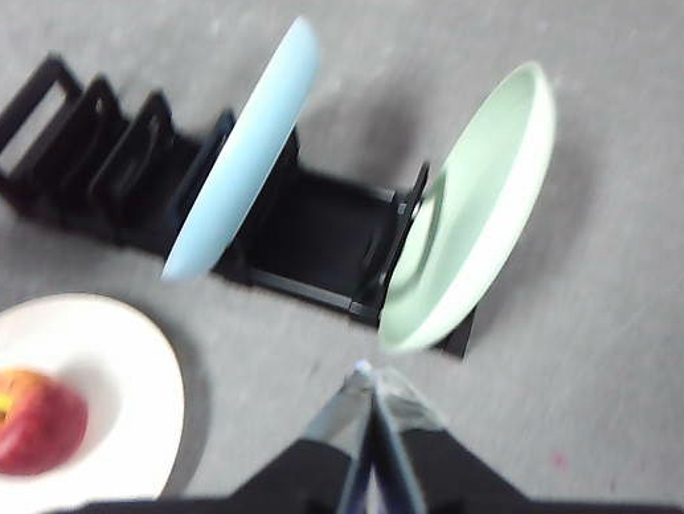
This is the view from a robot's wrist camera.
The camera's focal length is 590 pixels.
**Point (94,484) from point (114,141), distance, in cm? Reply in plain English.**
The segment joining point (94,484) and point (114,141) has a length of 29.0 cm.

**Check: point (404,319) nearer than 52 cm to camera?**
Yes

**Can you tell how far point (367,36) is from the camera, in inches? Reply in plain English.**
Along the camera's viewing axis, point (367,36) is 24.2 in out.

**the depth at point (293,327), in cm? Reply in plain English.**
Point (293,327) lies at roughly 47.0 cm from the camera.

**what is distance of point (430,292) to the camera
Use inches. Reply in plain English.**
The z-distance from the camera to point (430,292) is 15.8 in.

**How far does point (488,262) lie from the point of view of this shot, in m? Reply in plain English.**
The camera is separated from point (488,262) by 0.303 m.

